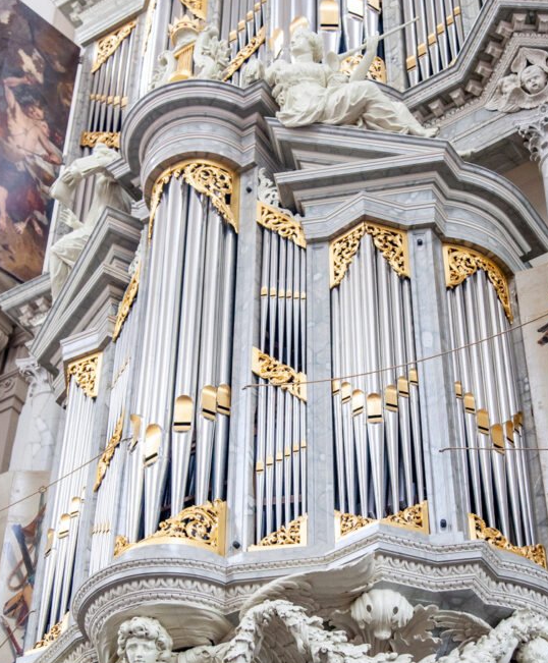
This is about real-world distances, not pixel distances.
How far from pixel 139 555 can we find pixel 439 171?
11.8 feet

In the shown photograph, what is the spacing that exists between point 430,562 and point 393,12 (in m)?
7.56

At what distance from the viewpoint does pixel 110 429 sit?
10.0 m

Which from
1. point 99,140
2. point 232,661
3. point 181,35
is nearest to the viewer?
point 232,661

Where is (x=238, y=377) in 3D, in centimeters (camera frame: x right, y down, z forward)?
(-23, 30, 918)

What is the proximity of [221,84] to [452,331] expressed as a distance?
2.90m

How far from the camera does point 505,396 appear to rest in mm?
9214

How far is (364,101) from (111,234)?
229cm

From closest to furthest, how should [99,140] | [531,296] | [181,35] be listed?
[531,296], [181,35], [99,140]

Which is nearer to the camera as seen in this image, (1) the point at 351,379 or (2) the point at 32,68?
(1) the point at 351,379

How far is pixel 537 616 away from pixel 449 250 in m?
2.91

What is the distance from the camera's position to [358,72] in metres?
11.3

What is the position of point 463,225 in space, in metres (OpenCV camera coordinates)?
(1.35, -0.75, 9.96)

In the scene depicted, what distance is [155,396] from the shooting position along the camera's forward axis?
29.9 feet

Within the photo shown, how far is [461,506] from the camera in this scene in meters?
8.31

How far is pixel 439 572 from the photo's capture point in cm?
787

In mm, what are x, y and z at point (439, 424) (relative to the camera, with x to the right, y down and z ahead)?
(1016, 569, 8635)

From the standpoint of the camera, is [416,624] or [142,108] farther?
[142,108]

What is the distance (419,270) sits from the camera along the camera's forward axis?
949cm

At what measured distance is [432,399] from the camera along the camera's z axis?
8743mm

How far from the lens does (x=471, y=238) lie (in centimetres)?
990

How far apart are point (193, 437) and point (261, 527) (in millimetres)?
760

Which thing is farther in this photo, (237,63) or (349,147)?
(237,63)
